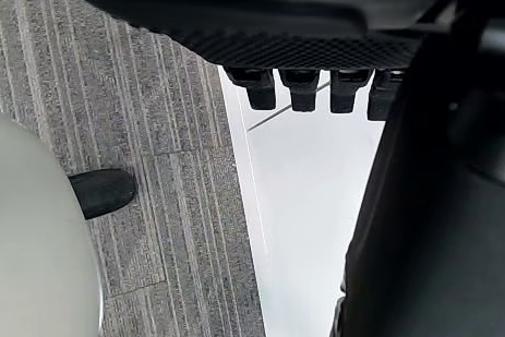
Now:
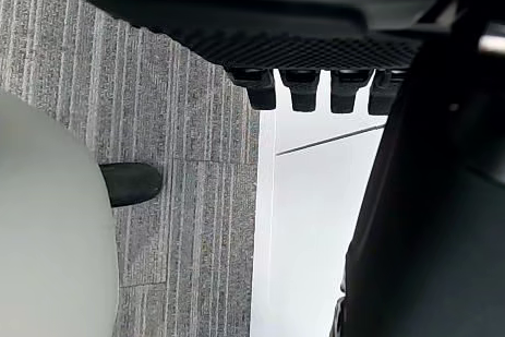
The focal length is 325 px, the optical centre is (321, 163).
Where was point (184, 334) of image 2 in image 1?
[197, 325]
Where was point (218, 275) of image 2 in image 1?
[217, 262]
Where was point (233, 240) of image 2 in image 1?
[225, 225]
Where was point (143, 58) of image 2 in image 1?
[81, 55]
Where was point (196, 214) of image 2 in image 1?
[180, 207]
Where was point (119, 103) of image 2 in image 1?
[68, 108]
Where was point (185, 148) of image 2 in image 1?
[152, 143]
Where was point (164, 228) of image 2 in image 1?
[150, 228]
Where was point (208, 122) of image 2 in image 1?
[169, 110]
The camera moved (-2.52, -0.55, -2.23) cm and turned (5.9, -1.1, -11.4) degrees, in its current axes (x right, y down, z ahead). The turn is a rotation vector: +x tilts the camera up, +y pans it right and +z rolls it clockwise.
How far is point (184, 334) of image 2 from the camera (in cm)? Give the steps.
Same point in image 1: (197, 325)
Lens distortion: small
Corrected for the turn = (197, 325) rotated by (-5.9, 1.1, 11.4) degrees = (163, 338)
Parallax in x = 163 - 184 = -21 px
Pixels from centre = 163 - 321 = -158 px
Depth = (focal length * move right - pixels from centre * move ahead) / parallax = (325 * (-2.52) - (-158) * (-2.23)) / (-21) = (-819 - 352.34) / (-21) = -1171.34 / (-21) = 55.8 cm
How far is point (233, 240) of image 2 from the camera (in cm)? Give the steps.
Same point in image 1: (225, 225)
Lens distortion: small
Corrected for the turn = (225, 225) rotated by (-5.9, 1.1, 11.4) degrees = (216, 240)
Parallax in x = 216 - 233 = -17 px
Pixels from centre = 216 - 321 = -105 px
Depth = (focal length * move right - pixels from centre * move ahead) / parallax = (325 * (-2.52) - (-105) * (-2.23)) / (-17) = (-819 - 234.15) / (-17) = -1053.15 / (-17) = 62.0 cm
